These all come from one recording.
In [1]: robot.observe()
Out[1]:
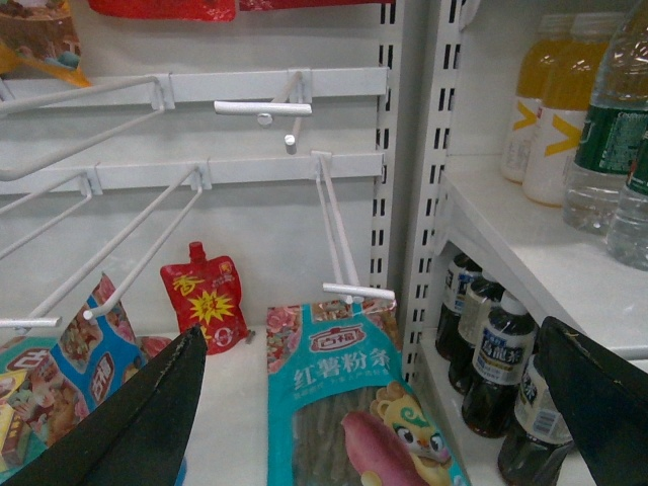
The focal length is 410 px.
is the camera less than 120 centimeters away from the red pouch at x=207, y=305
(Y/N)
Y.
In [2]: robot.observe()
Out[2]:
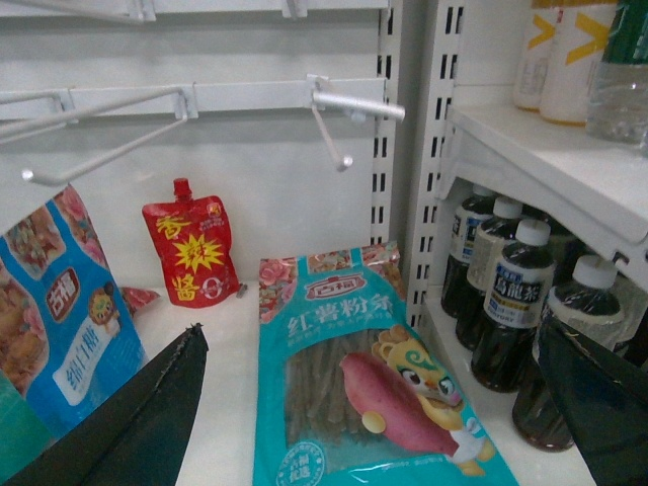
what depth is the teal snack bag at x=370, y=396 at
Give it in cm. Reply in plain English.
The teal snack bag at x=370, y=396 has a depth from the camera of 36.0 centimeters.
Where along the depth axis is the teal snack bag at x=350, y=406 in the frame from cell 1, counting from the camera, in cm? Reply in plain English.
The camera sees the teal snack bag at x=350, y=406 in the frame from cell 1 at a depth of 45.7 centimeters.
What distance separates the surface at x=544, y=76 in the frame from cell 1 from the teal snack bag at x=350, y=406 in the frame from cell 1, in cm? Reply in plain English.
A straight line from the surface at x=544, y=76 in the frame from cell 1 to the teal snack bag at x=350, y=406 in the frame from cell 1 would be 41.7 centimeters long.
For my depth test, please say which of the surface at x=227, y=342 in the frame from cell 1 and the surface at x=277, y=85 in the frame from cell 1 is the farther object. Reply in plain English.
Between the surface at x=277, y=85 in the frame from cell 1 and the surface at x=227, y=342 in the frame from cell 1, the one that lies farther from the camera is the surface at x=227, y=342 in the frame from cell 1.
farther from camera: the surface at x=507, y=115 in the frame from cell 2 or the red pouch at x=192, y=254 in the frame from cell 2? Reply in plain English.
Between the surface at x=507, y=115 in the frame from cell 2 and the red pouch at x=192, y=254 in the frame from cell 2, the one lying at greater depth is the red pouch at x=192, y=254 in the frame from cell 2.
